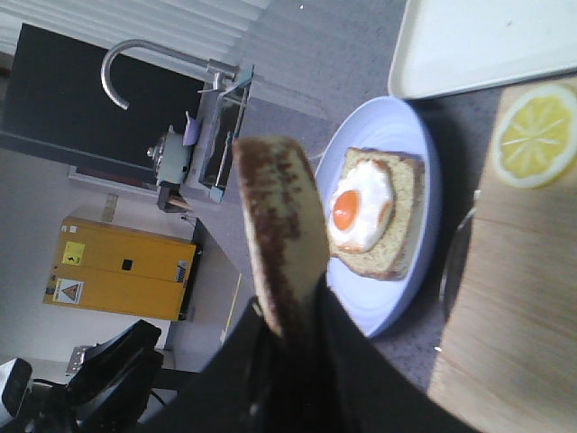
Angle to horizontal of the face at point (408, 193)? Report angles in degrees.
15 degrees
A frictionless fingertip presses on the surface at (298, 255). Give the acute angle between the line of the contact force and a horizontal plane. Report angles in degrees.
13 degrees
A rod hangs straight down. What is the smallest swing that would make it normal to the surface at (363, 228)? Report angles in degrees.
5 degrees
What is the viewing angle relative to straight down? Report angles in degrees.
70 degrees
